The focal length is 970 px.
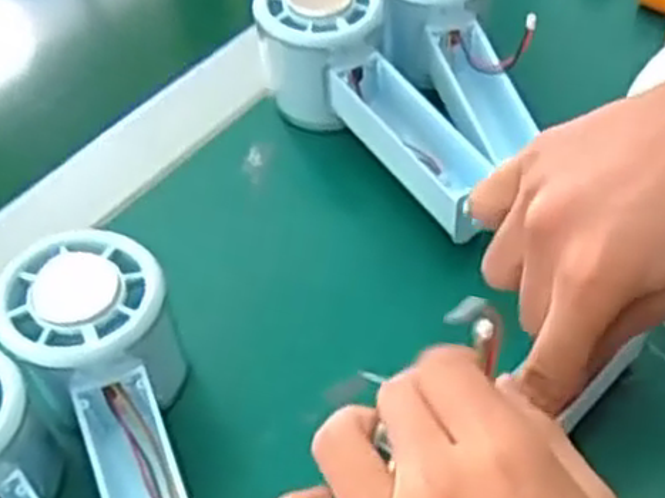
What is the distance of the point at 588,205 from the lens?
31.6 cm

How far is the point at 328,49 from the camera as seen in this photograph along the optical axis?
0.45m

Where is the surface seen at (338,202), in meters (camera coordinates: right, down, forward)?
(0.004, -0.022, 0.474)

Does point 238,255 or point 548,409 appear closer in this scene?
point 548,409

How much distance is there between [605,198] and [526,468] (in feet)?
0.32

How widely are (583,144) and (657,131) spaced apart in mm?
32

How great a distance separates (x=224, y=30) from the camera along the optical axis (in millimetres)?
986

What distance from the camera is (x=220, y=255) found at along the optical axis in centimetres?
46.5

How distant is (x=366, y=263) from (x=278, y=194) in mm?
55

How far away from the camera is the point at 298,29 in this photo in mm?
443

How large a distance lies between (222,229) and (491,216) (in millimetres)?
154

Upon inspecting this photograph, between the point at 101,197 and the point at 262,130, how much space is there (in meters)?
0.08

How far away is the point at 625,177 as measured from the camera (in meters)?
0.31

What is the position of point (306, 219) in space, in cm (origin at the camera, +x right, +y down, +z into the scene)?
(-1.1, -1.4, 47.3)

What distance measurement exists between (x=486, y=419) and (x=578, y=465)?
3.3 centimetres

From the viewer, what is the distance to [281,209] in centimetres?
47.5

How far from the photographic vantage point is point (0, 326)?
14.00 inches

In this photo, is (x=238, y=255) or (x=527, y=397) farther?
(x=238, y=255)

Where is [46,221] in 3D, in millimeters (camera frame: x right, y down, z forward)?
(-124, -11, 457)

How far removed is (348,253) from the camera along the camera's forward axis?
464 mm
